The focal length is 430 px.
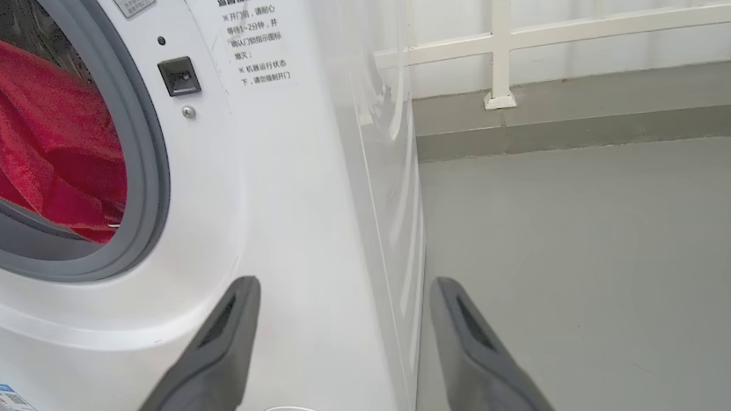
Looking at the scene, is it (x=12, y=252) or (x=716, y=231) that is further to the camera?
(x=716, y=231)

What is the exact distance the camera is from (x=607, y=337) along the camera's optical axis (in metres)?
0.566

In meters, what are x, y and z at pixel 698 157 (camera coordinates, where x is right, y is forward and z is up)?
(0.627, 0.843, 0.089)

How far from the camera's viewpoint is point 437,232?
81.0 cm

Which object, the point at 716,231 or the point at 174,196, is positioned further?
the point at 716,231

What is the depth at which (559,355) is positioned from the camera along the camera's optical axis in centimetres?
55.7

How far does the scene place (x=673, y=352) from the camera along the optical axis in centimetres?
53.3

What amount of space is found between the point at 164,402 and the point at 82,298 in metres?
0.427

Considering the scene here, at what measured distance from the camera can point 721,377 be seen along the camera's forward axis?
1.622ft

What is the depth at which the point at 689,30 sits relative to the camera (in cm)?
99.9

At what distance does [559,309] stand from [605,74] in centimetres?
71.9

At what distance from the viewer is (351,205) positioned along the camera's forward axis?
27.3 centimetres

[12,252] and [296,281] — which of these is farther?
[12,252]

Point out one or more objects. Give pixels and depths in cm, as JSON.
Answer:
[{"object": "grey rubber gasket", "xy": [148, 168], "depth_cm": 29.6}]

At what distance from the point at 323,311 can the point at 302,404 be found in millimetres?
139

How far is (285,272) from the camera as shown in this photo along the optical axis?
31.2cm

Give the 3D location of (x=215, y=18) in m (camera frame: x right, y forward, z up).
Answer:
(-0.078, 0.217, 0.097)

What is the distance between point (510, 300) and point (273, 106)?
0.527 meters
